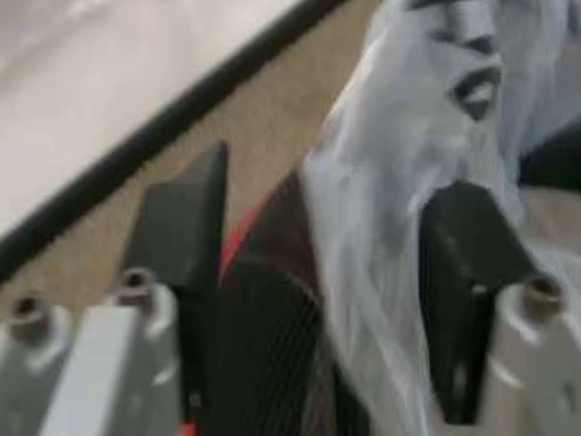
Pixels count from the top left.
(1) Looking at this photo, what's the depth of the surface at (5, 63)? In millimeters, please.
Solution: 418 millimeters
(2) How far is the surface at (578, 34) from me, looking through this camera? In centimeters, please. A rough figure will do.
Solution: 20 centimeters
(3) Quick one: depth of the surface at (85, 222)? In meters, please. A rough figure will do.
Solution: 0.63 meters
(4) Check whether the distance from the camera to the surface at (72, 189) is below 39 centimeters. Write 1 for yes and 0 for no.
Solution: 0
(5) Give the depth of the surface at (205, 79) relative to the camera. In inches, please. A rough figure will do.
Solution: 26 inches
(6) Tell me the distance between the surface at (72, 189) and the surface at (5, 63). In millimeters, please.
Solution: 192 millimeters
